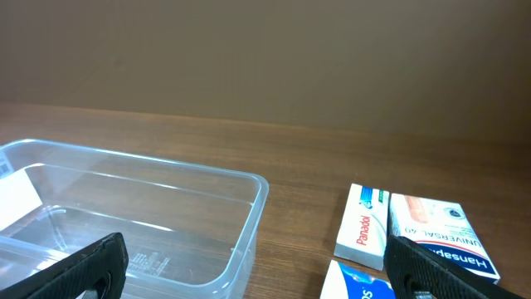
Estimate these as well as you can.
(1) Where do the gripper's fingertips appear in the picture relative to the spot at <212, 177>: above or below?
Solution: below
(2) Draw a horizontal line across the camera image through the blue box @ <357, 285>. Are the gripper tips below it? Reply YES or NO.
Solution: NO
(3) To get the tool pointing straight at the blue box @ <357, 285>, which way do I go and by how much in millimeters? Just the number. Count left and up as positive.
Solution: -84, -139
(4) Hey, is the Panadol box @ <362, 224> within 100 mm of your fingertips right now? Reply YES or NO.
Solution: NO
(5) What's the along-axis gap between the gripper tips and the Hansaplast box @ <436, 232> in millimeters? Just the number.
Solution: 151
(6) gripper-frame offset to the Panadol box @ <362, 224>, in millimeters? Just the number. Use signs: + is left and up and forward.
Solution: -114, -137, 175
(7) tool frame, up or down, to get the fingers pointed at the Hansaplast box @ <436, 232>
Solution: down
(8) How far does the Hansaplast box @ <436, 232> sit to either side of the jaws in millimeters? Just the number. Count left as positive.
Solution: -184
